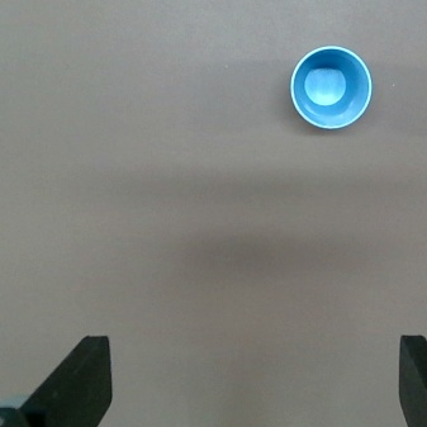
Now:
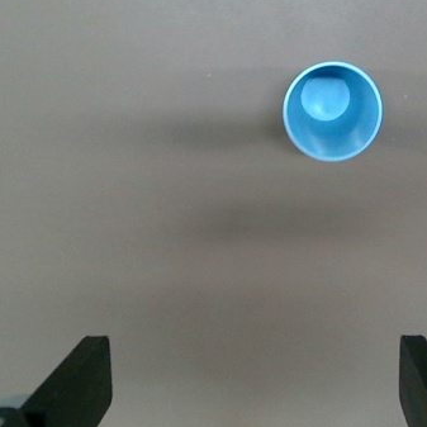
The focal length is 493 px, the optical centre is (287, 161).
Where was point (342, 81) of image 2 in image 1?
[340, 72]
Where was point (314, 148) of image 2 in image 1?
[316, 122]
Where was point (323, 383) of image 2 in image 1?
[325, 349]
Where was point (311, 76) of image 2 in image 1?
[313, 65]
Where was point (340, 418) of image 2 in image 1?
[340, 385]
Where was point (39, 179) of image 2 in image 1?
[77, 157]
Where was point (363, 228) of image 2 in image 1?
[359, 202]
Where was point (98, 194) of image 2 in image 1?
[127, 170]
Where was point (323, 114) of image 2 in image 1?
[323, 100]
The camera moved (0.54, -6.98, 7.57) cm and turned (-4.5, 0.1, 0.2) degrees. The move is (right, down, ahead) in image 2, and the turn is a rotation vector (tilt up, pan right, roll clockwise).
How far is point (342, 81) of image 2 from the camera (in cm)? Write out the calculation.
Match in image 1: (340, 72)
Lens distortion: small
Corrected for the turn = (340, 72) rotated by (4.5, -0.1, -0.2) degrees = (340, 31)
Disparity in y = 31 - 81 = -50 px
Pixels from centre = 31 - 161 = -130 px
Depth = (focal length * move down - pixels from centre * move ahead) / disparity = (493 * (-6.98) - (-130) * 7.57) / (-50) = (-3441.14 - (-984.1)) / (-50) = -2457.04 / (-50) = 49.1 cm
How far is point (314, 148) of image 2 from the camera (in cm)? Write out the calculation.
Match in image 1: (316, 122)
Lens distortion: small
Corrected for the turn = (316, 122) rotated by (4.5, -0.1, -0.2) degrees = (315, 83)
Disparity in y = 83 - 148 = -65 px
Pixels from centre = 83 - 161 = -78 px
Depth = (focal length * move down - pixels from centre * move ahead) / disparity = (493 * (-6.98) - (-78) * 7.57) / (-65) = (-3441.14 - (-590.46)) / (-65) = -2850.68 / (-65) = 43.9 cm
